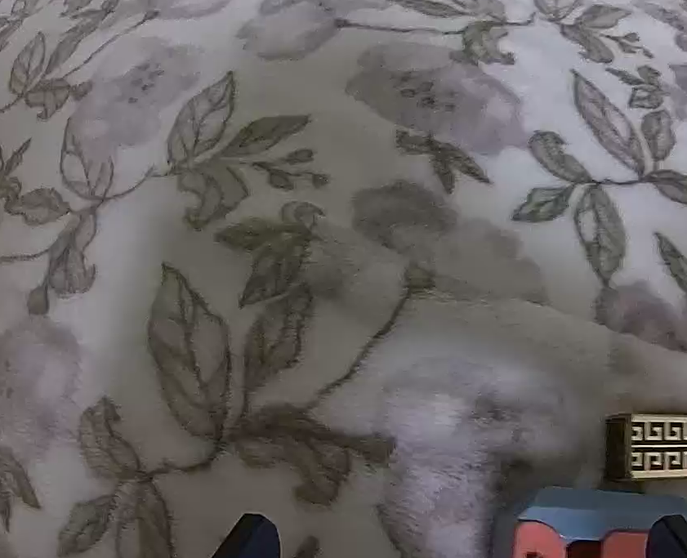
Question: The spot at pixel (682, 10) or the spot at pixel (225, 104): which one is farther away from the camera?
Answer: spot at pixel (682, 10)

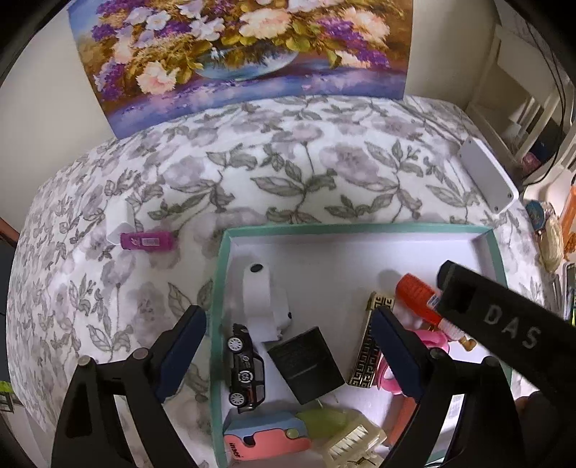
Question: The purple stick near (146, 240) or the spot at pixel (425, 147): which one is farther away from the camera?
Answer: spot at pixel (425, 147)

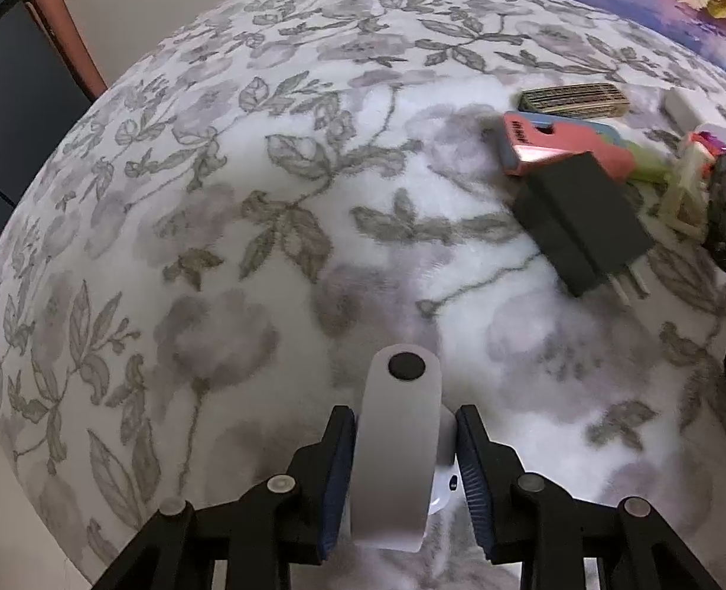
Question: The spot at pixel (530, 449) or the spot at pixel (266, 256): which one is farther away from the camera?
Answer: spot at pixel (266, 256)

